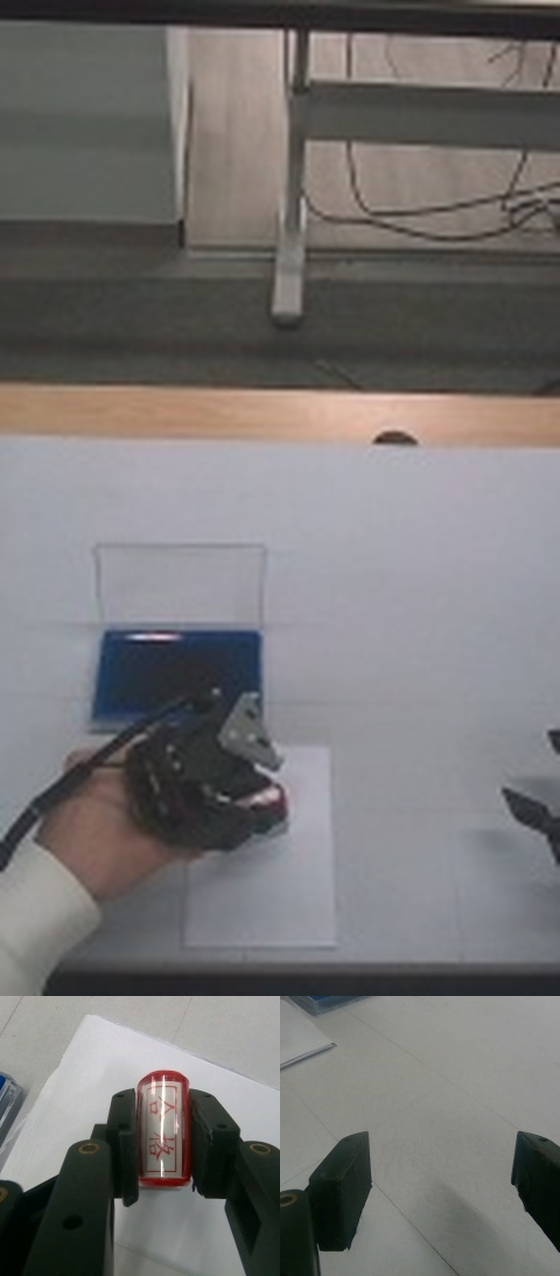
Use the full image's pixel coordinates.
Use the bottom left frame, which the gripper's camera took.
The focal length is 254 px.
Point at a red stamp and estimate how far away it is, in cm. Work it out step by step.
Location: (162, 1133)
Opposite edges: (163, 1071), (163, 1186)
Apparent size = 1186 - 1071 = 115 px
Actual size: about 4.7 cm
Distance = focal length * actual size / apparent size = 254 * 4.7 / 115 = 10.4 cm
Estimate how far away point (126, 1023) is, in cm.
14.7
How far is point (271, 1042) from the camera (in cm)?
14.9
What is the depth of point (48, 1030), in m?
0.144
